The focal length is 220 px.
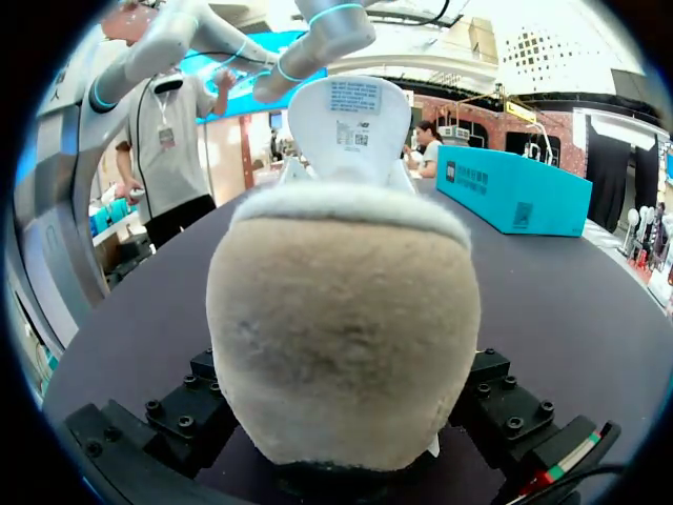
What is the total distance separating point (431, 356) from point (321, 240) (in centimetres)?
3.6

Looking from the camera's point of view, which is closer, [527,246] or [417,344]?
[417,344]

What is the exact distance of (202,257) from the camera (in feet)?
0.91

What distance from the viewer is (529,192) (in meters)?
0.28

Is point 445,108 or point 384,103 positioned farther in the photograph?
point 445,108

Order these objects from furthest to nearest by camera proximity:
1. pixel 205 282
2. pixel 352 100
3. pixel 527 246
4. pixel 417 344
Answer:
pixel 527 246 > pixel 205 282 > pixel 352 100 > pixel 417 344

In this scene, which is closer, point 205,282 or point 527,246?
point 205,282

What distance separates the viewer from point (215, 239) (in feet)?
1.10

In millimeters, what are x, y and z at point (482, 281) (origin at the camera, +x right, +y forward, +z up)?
(141, 208, -24)

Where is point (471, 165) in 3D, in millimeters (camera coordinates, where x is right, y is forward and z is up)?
(263, 401, 203)

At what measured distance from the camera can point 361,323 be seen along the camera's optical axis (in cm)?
4.4

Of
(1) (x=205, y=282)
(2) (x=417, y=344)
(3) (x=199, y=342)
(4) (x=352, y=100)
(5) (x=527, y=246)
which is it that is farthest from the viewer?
(5) (x=527, y=246)

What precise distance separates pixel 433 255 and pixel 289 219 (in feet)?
0.11

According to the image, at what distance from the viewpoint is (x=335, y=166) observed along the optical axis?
143 millimetres

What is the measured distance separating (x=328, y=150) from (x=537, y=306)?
0.24 metres

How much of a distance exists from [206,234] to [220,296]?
1.328 ft

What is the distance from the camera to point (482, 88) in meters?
4.22

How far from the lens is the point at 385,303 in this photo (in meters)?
0.04

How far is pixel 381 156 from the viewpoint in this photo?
0.446 ft

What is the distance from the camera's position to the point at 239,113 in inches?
41.30

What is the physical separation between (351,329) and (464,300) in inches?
1.09

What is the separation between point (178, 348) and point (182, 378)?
34mm

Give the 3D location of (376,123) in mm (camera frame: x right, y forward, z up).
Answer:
(16, 118, 83)
